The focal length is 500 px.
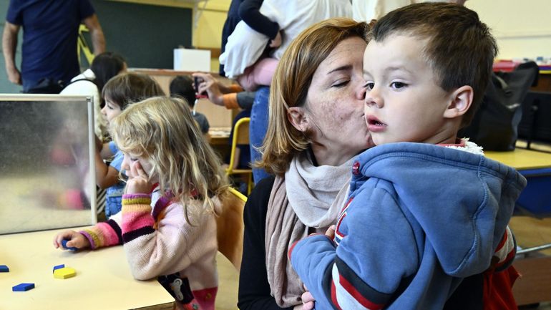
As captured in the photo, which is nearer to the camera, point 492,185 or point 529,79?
point 492,185

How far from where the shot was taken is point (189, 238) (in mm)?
1527

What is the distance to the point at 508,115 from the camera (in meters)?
2.43

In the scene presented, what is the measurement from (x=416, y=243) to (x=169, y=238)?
95 centimetres

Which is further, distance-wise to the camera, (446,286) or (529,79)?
(529,79)

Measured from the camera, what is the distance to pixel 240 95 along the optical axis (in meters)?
3.29

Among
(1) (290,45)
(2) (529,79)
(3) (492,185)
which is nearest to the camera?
(3) (492,185)

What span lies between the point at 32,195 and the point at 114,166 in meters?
0.70

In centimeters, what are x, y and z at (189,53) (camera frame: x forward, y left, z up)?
(665, 114, 135)

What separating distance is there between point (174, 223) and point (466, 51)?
3.41 feet

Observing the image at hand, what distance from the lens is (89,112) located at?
1.57 meters

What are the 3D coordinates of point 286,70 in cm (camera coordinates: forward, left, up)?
(112, -2, 19)

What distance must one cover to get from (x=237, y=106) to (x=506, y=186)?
105 inches

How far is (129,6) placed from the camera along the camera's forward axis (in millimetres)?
6633

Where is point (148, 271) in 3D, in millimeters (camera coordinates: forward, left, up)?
(1285, 327, -300)

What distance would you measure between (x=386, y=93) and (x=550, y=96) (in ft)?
8.80

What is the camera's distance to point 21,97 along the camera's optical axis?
1.50 metres

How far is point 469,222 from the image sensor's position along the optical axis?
0.68m

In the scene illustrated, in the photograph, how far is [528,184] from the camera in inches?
86.7

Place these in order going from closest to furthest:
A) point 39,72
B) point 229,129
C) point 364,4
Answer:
point 364,4 < point 39,72 < point 229,129

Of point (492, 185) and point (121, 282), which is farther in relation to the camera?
point (121, 282)

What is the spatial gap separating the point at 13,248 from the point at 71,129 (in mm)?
386

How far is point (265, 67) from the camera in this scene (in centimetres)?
229
